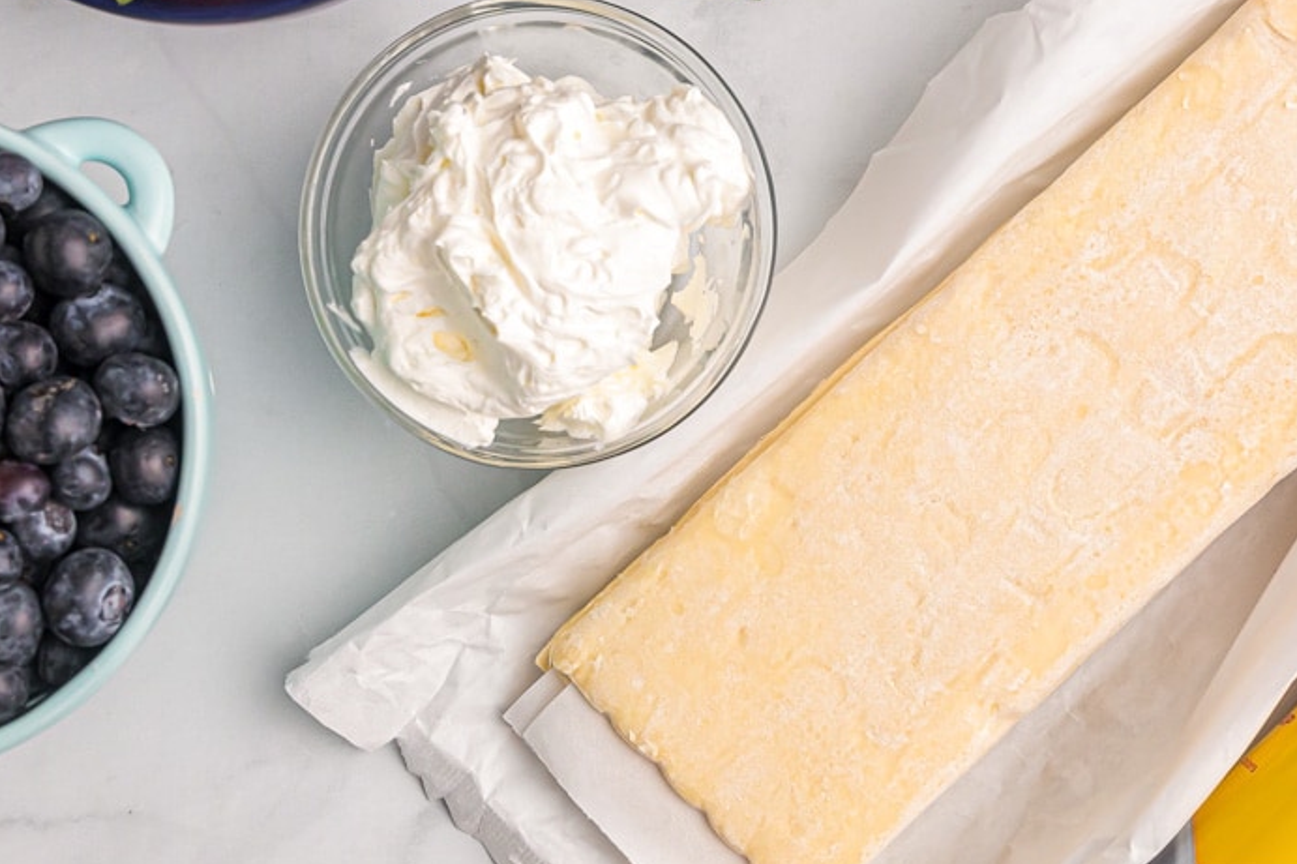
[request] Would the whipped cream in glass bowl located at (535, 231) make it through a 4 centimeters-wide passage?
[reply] No.
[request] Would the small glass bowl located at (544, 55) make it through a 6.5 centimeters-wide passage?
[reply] No.
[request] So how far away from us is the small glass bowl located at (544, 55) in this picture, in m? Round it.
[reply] 0.46 meters.
